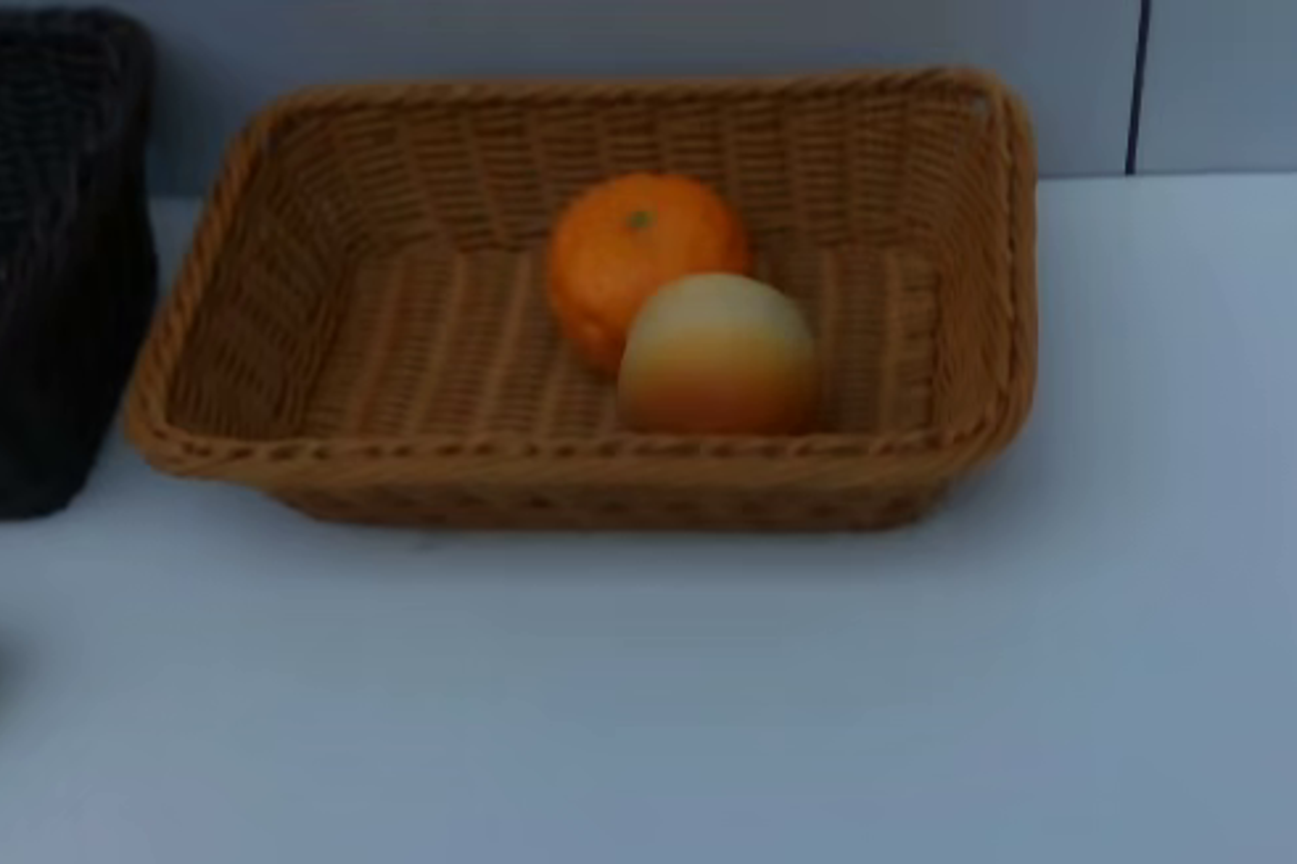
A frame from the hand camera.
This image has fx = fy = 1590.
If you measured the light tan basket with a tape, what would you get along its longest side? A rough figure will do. 30 centimetres
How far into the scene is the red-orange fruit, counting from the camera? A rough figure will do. 50 centimetres
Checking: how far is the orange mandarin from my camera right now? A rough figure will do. 55 centimetres
